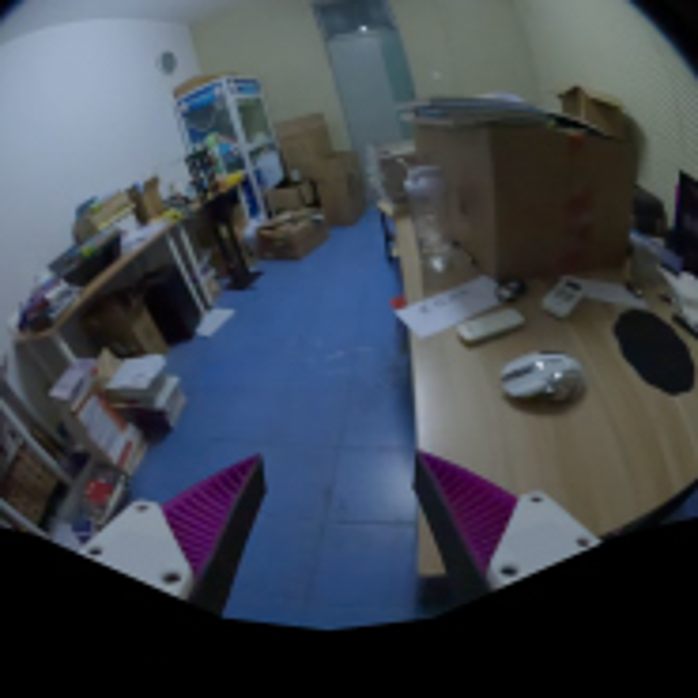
### Compute the norm of the vector from the light-coloured mouse at column 541, row 379 to pixel column 232, row 118. [feet] Say it as you would aloud.
Eleven feet.

### Give the depth of the wooden desk at column 530, row 439 relative to the camera. [feet] Say it as you would aloud.
One foot.

### What's the straight distance from the wooden desk at column 530, row 439 over to pixel column 352, row 62? [feet] Say it as you would aloud.
Thirteen feet.

### Depth reading at pixel column 352, row 62? [feet] Say it as you would aloud.
Nine feet.

### What's the depth to pixel column 175, row 190? [feet] Say it as you would aloud.
Eight feet.

